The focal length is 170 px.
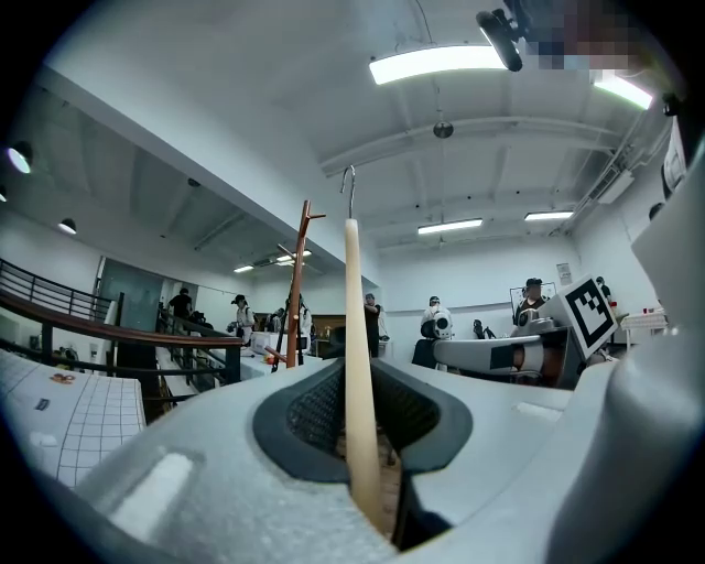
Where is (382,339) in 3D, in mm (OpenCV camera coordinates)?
(649, 1360, 3597)

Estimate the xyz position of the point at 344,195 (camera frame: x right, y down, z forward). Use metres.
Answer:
(-0.180, -1.552, 2.858)

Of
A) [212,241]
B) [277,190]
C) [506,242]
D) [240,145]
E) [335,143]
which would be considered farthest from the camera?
[212,241]

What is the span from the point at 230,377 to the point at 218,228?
13.090ft

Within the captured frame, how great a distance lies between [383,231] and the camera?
3754mm

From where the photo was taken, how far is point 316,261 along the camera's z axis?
4.53m

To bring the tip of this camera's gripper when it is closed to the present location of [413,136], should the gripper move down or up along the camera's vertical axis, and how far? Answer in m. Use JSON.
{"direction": "up", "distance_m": 1.965}

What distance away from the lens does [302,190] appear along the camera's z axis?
188.3 cm

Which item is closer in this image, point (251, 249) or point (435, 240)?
point (435, 240)

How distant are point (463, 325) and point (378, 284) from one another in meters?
2.30

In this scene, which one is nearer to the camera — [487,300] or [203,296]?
[487,300]

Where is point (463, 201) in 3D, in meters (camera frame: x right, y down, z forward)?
(2.161, -1.563, 2.766)

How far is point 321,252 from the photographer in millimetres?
2315

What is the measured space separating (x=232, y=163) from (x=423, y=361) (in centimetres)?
249.0

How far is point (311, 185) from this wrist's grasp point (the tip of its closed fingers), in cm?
243.0

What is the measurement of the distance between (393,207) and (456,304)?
103.98 inches

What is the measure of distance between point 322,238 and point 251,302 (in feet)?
16.79

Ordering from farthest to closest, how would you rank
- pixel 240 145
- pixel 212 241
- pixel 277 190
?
1. pixel 212 241
2. pixel 277 190
3. pixel 240 145

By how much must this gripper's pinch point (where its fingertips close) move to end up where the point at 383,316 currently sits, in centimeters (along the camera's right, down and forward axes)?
(75.0, 88.7, 401.3)

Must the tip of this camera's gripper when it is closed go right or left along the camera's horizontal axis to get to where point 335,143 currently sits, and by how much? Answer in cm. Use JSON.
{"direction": "left", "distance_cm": 26.8}

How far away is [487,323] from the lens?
321.2 cm

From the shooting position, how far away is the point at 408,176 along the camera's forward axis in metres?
2.41

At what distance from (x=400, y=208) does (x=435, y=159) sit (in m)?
1.26

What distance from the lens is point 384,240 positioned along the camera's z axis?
4.18 meters

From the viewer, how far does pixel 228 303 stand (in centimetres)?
496.7

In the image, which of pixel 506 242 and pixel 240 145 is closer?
pixel 240 145

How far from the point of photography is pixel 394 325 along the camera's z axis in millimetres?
4003
